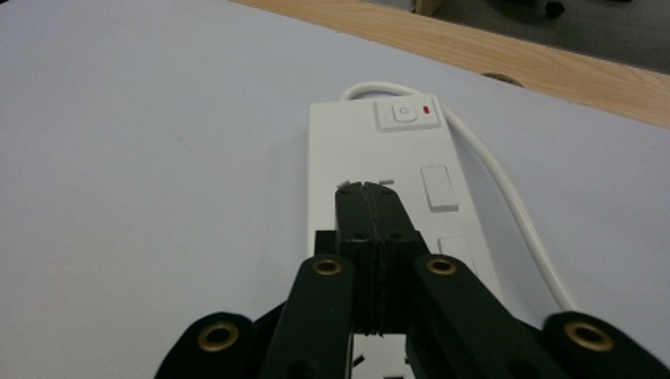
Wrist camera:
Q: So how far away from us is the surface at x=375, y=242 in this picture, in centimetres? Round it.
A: 8
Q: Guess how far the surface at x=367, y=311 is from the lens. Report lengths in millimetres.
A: 79
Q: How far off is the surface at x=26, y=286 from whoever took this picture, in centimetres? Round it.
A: 19
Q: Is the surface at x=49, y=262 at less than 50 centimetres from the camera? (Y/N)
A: Y
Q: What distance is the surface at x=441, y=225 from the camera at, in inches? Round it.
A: 7
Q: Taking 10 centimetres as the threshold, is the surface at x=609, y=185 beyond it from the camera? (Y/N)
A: Y
